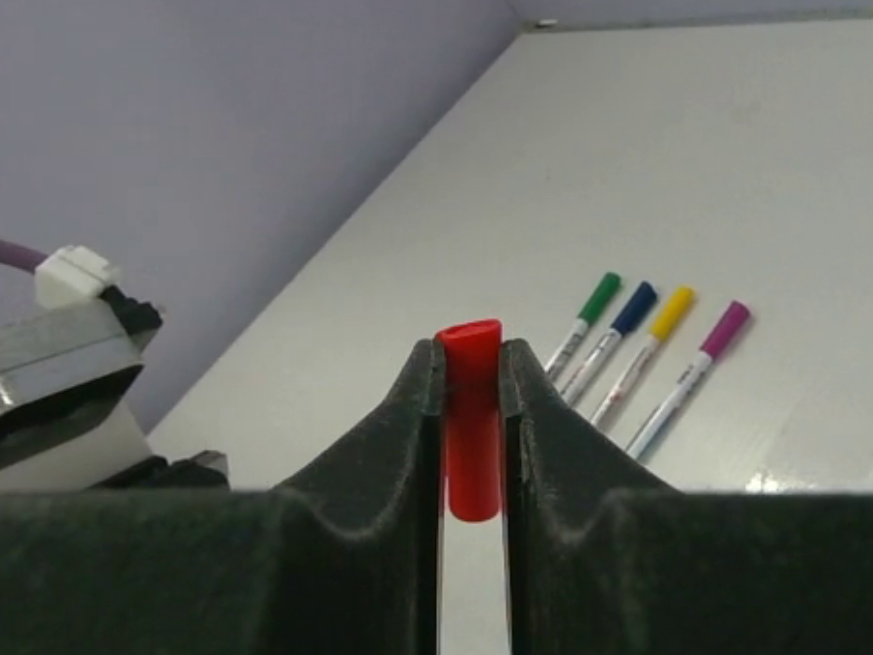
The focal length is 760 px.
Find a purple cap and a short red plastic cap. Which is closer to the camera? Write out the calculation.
Purple cap: at (734, 317), depth ≈ 45.6 cm
Short red plastic cap: at (474, 342), depth ≈ 14.4 cm
Depths: 14.4 < 45.6
Answer: short red plastic cap
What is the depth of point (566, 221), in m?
0.62
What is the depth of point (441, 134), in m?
0.84
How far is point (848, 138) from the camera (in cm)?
52.0
